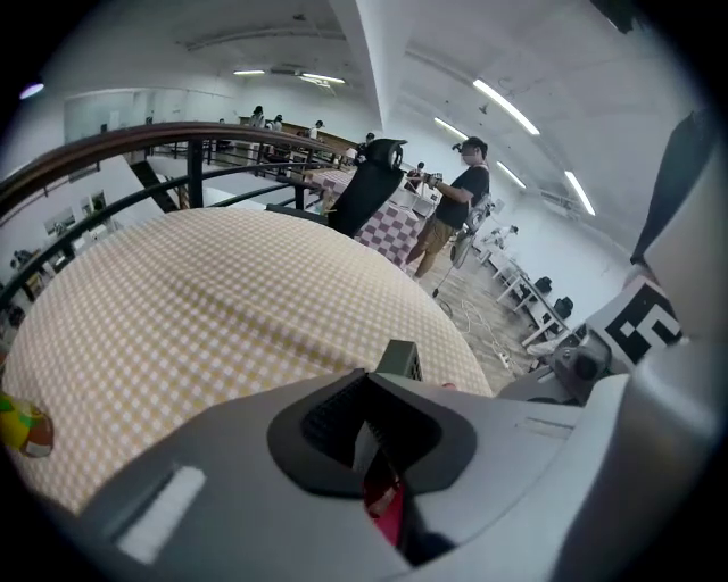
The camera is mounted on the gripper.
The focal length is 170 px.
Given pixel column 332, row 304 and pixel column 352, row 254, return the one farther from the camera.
Pixel column 352, row 254.
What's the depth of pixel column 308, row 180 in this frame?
111.2 centimetres.
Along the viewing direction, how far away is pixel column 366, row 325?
31.1 centimetres.
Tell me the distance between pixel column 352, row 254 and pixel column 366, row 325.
22.5 centimetres.
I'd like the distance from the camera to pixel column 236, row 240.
32.2 centimetres.
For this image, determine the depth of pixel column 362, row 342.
28.1 centimetres.
